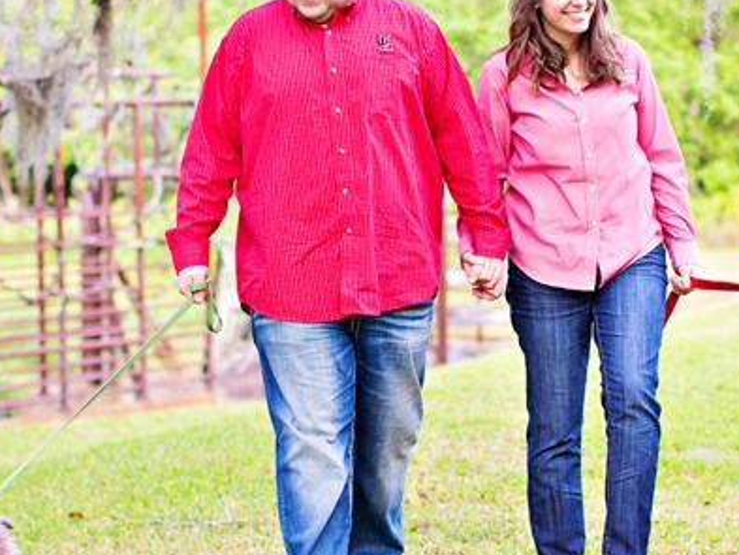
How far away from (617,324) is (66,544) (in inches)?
104

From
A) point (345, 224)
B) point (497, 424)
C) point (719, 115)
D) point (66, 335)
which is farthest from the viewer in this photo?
point (719, 115)

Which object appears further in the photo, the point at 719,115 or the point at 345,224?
the point at 719,115

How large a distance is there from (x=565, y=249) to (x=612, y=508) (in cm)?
76

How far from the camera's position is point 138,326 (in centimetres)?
1450

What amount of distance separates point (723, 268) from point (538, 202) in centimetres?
1593

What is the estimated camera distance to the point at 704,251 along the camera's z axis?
22.3m

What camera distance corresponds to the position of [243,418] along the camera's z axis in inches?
363

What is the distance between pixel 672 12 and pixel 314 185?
17196 mm

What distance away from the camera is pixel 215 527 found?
20.5 ft

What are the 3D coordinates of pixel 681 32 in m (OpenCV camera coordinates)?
(4.06, -3.18, 21.18)

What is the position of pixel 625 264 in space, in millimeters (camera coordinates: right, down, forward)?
(698, -36, 4437)

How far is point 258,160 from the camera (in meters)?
4.40

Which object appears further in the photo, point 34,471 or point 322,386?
point 34,471

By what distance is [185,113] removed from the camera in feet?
67.0

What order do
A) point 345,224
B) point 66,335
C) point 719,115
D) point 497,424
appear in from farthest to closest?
point 719,115, point 66,335, point 497,424, point 345,224

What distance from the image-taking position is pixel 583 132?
445 cm

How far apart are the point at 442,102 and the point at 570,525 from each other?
4.16ft

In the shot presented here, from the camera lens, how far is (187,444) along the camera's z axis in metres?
8.12

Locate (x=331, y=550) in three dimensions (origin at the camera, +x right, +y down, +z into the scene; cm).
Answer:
(-10, 74, 445)

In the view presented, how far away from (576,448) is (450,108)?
1020 mm

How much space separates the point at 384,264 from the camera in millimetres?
4369

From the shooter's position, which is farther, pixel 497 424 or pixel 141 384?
pixel 141 384
